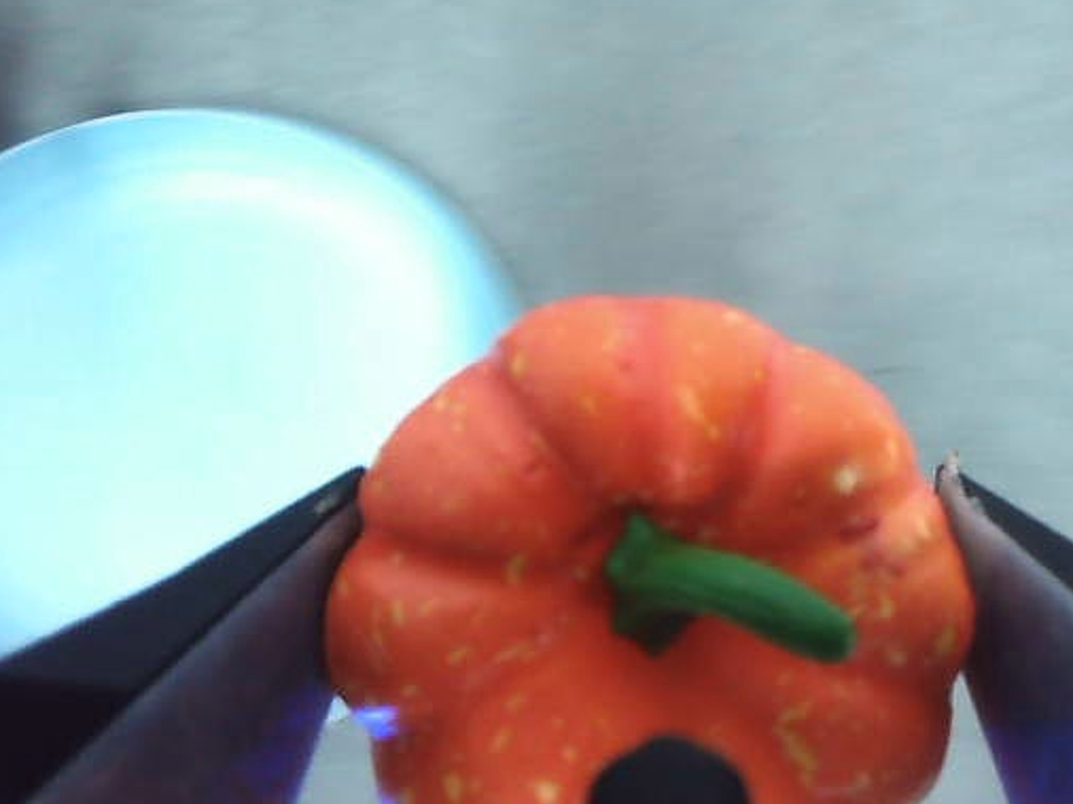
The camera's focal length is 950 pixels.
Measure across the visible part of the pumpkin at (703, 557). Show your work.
Physical span ~ 6.9 cm
Edges: (346, 557), (961, 557)
Span in pixels = 961 - 346 = 615 px
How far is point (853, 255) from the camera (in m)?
0.418
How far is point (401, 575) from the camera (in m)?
0.100
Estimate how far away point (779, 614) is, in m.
0.089
